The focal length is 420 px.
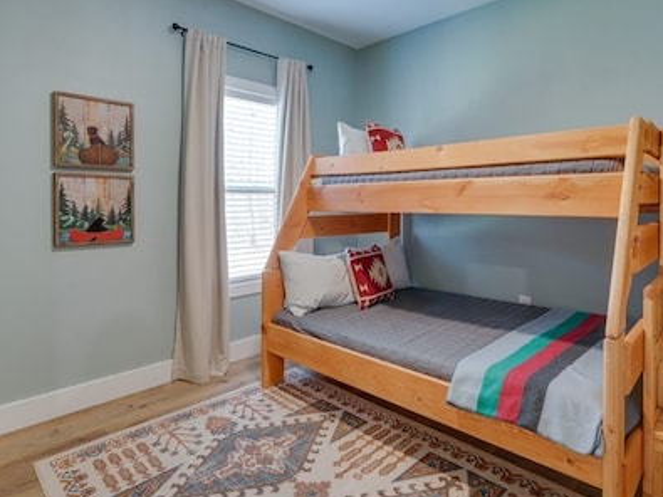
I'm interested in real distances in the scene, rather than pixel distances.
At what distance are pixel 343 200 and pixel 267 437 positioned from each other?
53.5 inches

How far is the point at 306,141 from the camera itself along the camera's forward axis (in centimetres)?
351

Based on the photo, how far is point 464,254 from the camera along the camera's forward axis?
10.8ft

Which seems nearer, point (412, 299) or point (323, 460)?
point (323, 460)

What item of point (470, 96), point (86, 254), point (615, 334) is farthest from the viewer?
point (470, 96)

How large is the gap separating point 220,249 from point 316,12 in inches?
78.4

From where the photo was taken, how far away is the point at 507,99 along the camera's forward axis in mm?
2960

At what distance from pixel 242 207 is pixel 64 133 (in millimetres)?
1265

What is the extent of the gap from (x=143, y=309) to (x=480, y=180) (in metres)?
2.23

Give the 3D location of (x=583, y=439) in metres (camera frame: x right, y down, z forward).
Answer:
(0.85, 0.63, 1.47)

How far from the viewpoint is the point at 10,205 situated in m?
2.32

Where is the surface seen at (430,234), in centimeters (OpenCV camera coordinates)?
(83, -14, 351)

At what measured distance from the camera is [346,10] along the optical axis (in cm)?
315

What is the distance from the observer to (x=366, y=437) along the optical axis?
2246 millimetres

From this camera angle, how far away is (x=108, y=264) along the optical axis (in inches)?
105

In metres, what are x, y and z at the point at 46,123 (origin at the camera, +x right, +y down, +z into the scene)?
(-1.58, -0.71, 2.36)

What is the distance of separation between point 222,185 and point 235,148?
1.32ft

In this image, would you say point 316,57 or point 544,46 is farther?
point 316,57

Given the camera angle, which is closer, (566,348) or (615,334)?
(615,334)

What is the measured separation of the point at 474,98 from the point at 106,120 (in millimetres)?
2560

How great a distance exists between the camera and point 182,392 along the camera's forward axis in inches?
112

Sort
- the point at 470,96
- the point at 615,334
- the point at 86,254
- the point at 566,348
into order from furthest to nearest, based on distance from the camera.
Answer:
the point at 470,96
the point at 86,254
the point at 566,348
the point at 615,334

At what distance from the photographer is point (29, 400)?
2.45 m
